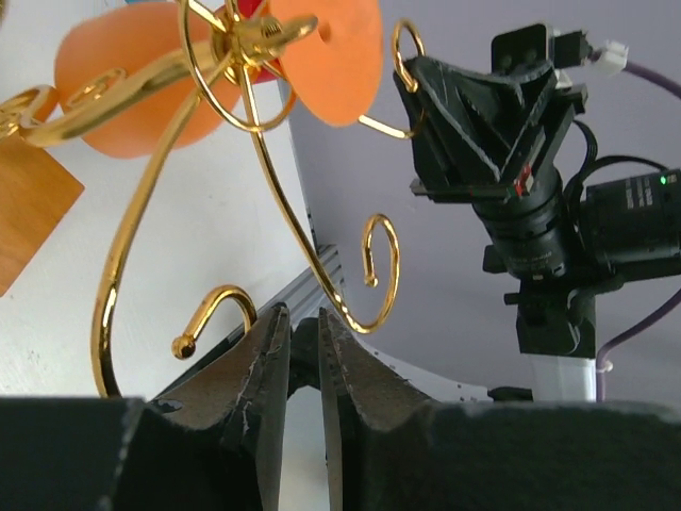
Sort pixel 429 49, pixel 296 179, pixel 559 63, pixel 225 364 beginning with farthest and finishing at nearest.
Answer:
pixel 296 179
pixel 429 49
pixel 559 63
pixel 225 364

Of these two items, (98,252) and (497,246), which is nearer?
(497,246)

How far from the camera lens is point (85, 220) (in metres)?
0.433

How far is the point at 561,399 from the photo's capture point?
423 millimetres

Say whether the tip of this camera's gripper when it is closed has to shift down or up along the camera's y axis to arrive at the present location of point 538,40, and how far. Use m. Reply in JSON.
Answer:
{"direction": "up", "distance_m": 0.172}

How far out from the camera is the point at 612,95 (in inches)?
24.26

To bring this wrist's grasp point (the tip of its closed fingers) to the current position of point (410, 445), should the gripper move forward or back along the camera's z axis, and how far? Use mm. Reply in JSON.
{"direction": "back", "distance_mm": 113}

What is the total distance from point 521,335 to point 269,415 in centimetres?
34.9

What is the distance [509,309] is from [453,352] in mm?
146

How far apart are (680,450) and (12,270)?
434 millimetres

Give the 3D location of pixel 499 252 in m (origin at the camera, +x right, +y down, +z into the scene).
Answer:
(0.121, -0.002, 0.362)

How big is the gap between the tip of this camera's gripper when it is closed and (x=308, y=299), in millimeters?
651

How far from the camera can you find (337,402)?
75 millimetres

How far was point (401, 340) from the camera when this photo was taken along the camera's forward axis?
938mm

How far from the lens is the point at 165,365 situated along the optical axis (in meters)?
0.518

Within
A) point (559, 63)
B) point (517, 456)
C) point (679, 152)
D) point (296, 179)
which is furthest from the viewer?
point (296, 179)

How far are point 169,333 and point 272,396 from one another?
471 millimetres

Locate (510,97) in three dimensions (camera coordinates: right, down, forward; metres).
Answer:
(0.103, -0.096, 0.289)

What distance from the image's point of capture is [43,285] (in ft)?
1.295

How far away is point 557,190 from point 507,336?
22.52 inches

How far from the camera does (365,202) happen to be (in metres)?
0.836

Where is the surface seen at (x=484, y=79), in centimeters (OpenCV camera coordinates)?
(8.3, -10.2, 27.4)

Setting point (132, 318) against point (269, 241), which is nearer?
point (132, 318)

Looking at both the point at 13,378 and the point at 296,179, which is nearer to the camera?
the point at 13,378

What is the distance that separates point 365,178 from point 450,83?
56.1 cm

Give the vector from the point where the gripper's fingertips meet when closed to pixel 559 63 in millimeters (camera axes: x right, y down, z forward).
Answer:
(168, -157, 191)

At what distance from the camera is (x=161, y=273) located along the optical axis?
51.5cm
